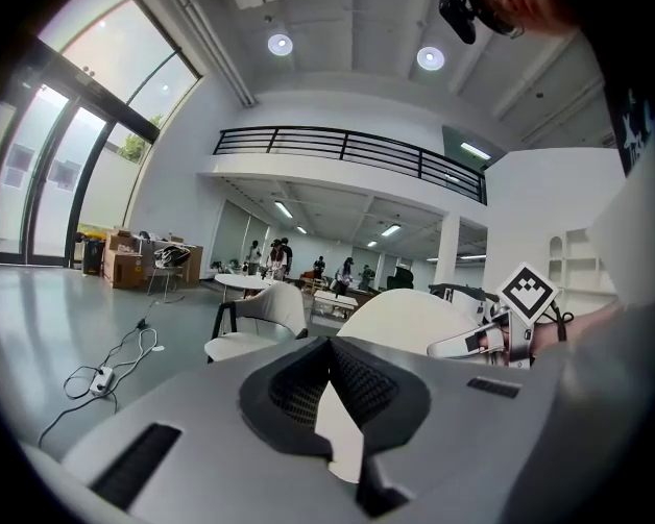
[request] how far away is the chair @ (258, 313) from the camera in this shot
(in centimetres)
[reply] about 96.1cm
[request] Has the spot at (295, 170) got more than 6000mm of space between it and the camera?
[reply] no
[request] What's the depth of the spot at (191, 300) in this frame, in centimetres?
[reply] about 193.3cm
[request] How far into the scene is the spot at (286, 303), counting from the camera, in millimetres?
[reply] about 1001mm
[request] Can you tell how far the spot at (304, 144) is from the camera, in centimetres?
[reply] about 271.5cm
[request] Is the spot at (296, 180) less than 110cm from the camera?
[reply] no
